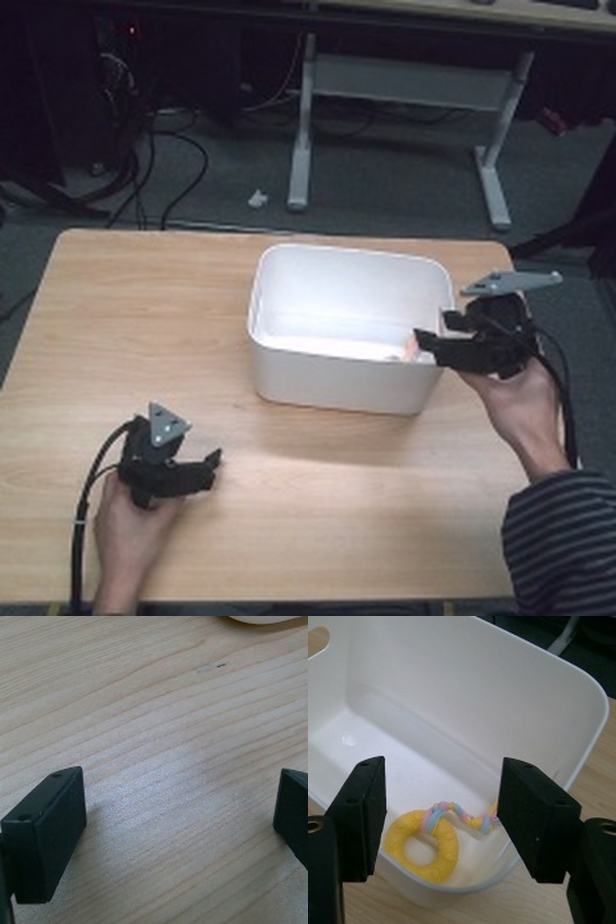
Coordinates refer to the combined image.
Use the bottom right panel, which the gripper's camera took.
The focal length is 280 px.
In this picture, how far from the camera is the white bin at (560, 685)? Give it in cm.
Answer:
21.9 centimetres.
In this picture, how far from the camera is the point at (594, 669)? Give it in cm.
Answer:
147.2 centimetres.
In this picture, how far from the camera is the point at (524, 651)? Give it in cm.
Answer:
22.0 centimetres.
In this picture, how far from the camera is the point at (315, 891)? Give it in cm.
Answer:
4.7 centimetres.
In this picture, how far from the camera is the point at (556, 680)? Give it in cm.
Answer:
21.9 centimetres.
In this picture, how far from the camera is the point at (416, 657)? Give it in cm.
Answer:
28.4 centimetres.
